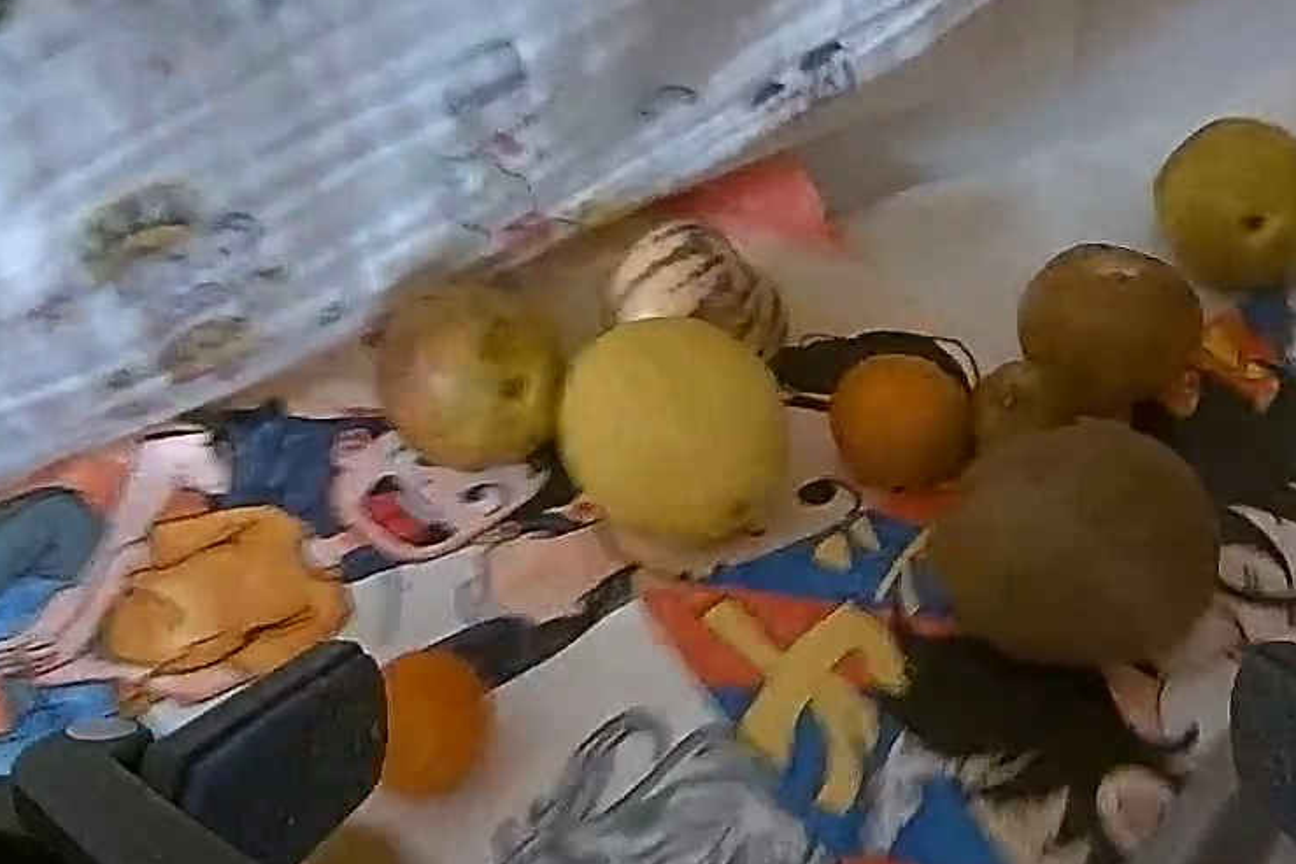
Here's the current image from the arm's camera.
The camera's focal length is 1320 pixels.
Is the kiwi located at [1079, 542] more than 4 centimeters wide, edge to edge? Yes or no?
Yes
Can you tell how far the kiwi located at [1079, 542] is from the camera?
27.5 centimeters.
